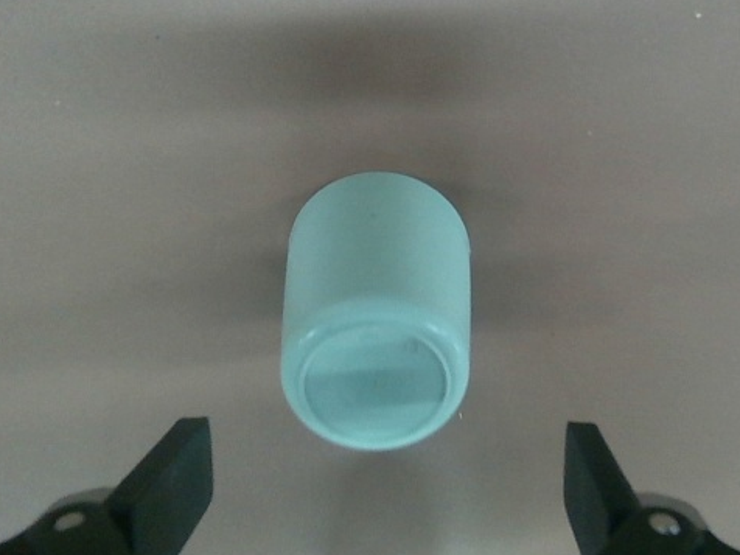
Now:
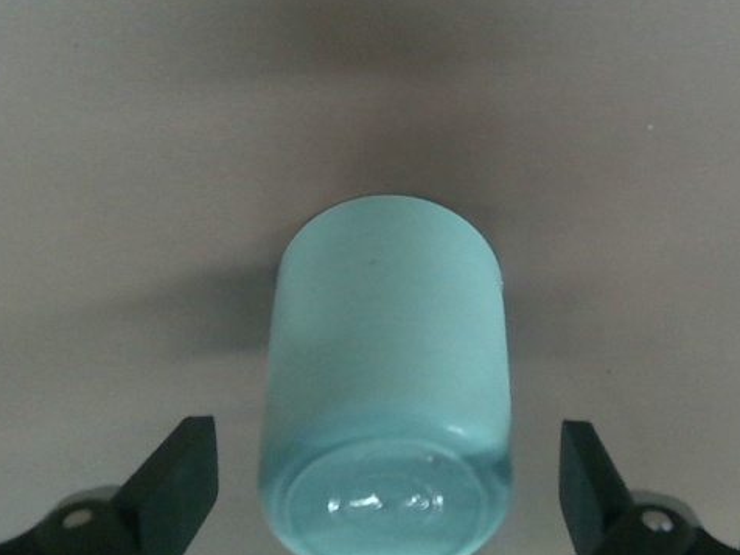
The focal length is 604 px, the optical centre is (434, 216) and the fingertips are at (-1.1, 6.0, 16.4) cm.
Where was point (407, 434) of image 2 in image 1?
[395, 324]
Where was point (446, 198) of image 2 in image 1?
[427, 177]
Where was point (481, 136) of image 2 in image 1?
[457, 131]
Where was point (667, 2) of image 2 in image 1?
[603, 41]
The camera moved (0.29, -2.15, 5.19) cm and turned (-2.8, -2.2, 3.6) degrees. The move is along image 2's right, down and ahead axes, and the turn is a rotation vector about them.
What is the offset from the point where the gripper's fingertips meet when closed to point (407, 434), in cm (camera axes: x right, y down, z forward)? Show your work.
In image 1: (395, 324)
Lens distortion: small
Without the rotation = (395, 324) rotated by (2.8, 2.2, -3.6) degrees = (424, 295)
Shift in y = 295 - 434 = -139 px
Pixels from centre = 295 - 216 = 79 px
Depth = (focal length × move down - pixels from centre × move ahead) / shift = (604 × (-2.15) - 79 × 5.19) / (-139) = (-1298.6 - 410.01) / (-139) = -1708.61 / (-139) = 12.3 cm
Right of the camera = (x - centre x) × depth / focal length = (407 - 434) × 12.3 / 604 = -0.5 cm
Down from the camera = (y - centre y) × depth / focal length = (434 - 216) × 12.3 / 604 = 4.4 cm
Offset = (right, down, depth) - fingertips = (-0.5, 4.4, 12.3) - (-1.1, 6.0, 16.4) = (0.6, -1.6, -4.1) cm
If I closed now, would that point be between the fingertips? no
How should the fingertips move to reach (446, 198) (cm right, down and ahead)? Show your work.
In image 1: (427, 177)
Lens distortion: small
Without the rotation = (427, 177) rotated by (2.8, 2.2, -3.6) degrees = (447, 147)
Shift in y = 147 - 198 = -51 px
Pixels from centre = 147 - 216 = -69 px
Depth = (focal length × move down - pixels from centre × move ahead) / shift = (604 × (-2.15) - (-69) × 5.19) / (-51) = (-1298.6 - (-358.11)) / (-51) = -940.49 / (-51) = 18.4 cm
Right of the camera = (x - centre x) × depth / focal length = (446 - 434) × 18.4 / 604 = 0.4 cm
Down from the camera = (y - centre y) × depth / focal length = (198 - 216) × 18.4 / 604 = -0.5 cm
Offset = (right, down, depth) - fingertips = (0.4, -0.5, 18.4) - (-1.1, 6.0, 16.4) = (1.5, -6.5, 2.0) cm
If I closed now, would that point be between the fingertips? no
